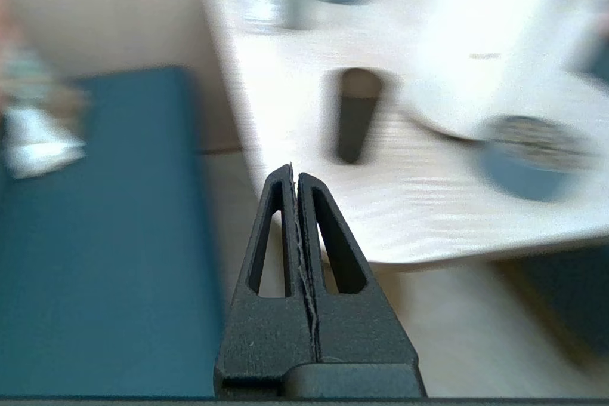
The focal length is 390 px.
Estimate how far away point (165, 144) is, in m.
1.140
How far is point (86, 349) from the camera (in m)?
0.706
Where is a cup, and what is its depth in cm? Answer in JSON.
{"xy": [354, 114], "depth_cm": 48.3}
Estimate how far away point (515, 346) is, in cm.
109.4
